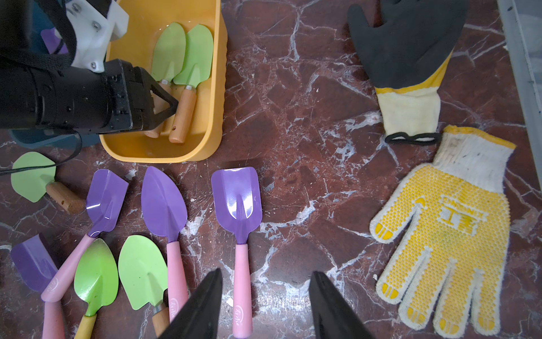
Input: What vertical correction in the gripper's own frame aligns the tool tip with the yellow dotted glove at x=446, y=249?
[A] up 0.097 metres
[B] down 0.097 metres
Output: B
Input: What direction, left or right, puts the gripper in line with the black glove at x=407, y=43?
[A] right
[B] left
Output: A
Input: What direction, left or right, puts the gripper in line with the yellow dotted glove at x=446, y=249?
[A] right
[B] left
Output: A
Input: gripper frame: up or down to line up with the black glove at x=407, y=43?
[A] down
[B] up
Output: B
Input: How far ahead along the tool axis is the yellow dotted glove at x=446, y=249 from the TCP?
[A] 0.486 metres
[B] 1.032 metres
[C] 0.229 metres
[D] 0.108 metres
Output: D
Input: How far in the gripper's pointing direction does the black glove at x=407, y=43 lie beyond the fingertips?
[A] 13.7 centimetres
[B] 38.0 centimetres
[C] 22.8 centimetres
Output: C
